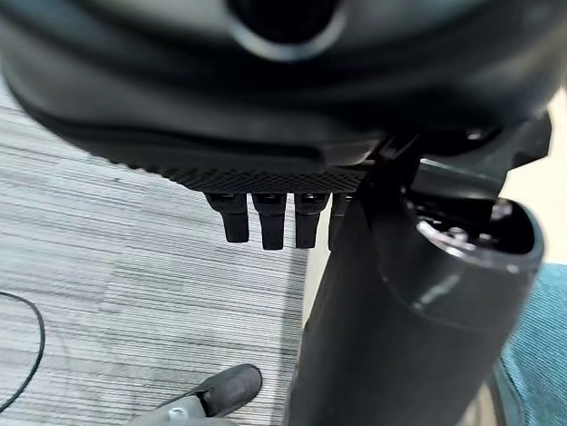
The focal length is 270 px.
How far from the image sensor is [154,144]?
6.1 cm

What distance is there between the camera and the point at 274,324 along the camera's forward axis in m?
0.62

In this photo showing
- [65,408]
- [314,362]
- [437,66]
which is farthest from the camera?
[65,408]

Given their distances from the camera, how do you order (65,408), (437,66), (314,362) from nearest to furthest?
(437,66) < (314,362) < (65,408)

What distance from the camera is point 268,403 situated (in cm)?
56.3

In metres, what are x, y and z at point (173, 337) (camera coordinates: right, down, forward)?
(-0.230, 0.262, 0.582)

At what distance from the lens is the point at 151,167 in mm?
71

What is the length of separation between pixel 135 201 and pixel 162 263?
0.568 ft

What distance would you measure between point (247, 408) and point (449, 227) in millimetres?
655

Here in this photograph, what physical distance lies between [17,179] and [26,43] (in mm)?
856

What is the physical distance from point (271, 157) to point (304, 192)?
0.115 feet

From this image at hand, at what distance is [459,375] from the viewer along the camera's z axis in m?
0.06

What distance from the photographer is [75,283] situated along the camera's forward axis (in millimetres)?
598

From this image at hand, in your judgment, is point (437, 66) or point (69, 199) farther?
point (69, 199)

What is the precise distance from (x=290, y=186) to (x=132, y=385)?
642mm

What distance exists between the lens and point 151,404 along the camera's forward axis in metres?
0.53

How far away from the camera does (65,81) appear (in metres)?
0.05

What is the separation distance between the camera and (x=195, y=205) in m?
0.69

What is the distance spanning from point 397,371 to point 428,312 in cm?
1.8

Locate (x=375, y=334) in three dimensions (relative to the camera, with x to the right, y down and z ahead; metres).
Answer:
(0.022, 0.029, 0.063)

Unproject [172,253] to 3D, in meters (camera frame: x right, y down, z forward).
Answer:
(-0.254, 0.095, 0.645)

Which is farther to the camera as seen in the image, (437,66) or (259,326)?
(259,326)

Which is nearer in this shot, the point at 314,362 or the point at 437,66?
the point at 437,66
